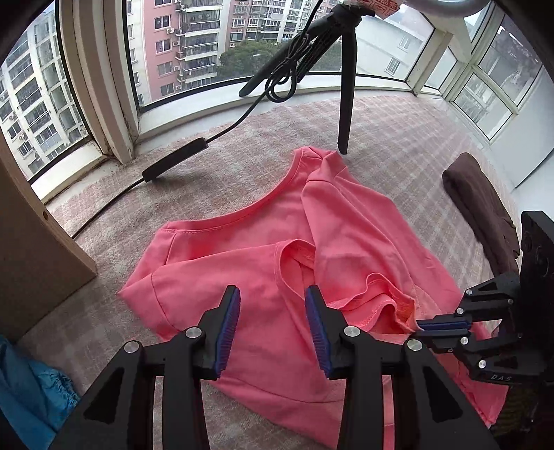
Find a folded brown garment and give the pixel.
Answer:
[482, 204]

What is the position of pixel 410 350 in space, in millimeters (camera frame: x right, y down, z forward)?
(51, 47, 59)

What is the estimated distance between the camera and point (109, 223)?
0.163 meters

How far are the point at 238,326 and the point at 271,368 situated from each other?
40mm

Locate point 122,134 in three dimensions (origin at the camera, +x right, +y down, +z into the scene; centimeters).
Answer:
(-16.6, -10.0, 17.1)

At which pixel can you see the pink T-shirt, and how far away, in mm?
(276, 263), 157 mm

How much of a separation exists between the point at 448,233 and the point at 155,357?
369mm

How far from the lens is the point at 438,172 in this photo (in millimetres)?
326

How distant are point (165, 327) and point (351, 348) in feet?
0.403

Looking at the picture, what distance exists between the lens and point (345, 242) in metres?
0.178

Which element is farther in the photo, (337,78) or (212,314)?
(337,78)

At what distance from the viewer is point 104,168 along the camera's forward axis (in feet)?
0.614

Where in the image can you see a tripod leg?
[346,103]

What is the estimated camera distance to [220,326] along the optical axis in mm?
81

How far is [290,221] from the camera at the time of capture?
0.188 metres

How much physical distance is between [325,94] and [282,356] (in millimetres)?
427

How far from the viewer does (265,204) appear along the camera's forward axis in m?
0.194

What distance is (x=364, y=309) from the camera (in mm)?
151

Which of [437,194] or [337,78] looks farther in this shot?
[337,78]

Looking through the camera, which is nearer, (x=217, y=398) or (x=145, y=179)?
(x=217, y=398)
